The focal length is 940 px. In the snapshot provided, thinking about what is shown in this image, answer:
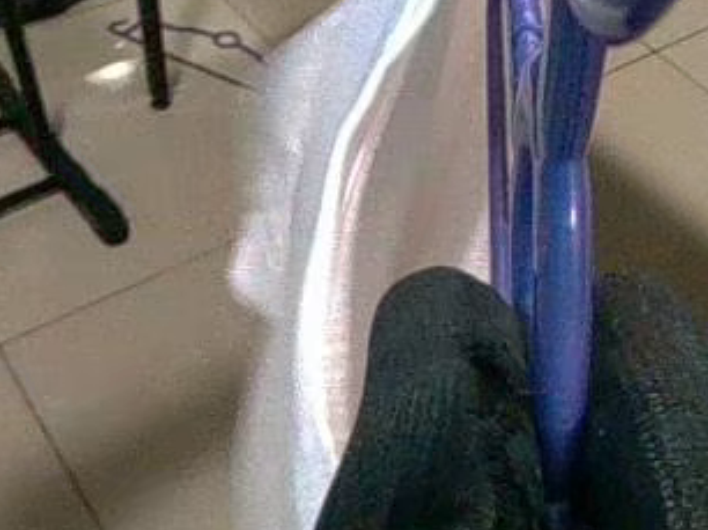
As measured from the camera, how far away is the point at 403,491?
0.06 meters

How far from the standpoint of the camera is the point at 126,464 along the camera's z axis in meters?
0.98

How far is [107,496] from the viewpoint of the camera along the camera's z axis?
3.152 feet

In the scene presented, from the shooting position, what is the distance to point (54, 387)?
3.425 ft

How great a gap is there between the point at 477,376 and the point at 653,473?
0.01 m

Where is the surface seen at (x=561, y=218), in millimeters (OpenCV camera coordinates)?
(17, -4, 76)

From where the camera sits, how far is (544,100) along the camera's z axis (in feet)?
0.23

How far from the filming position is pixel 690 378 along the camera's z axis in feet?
0.23

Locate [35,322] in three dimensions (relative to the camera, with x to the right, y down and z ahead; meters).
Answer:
(-0.353, 0.065, 1.099)

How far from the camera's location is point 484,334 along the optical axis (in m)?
0.07

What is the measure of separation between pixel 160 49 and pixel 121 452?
0.54m

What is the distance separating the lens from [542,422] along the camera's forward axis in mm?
72

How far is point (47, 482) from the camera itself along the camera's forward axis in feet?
3.19

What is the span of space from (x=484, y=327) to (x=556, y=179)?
0.01m

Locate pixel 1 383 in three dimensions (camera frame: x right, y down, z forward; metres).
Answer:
(-0.372, 0.126, 1.051)
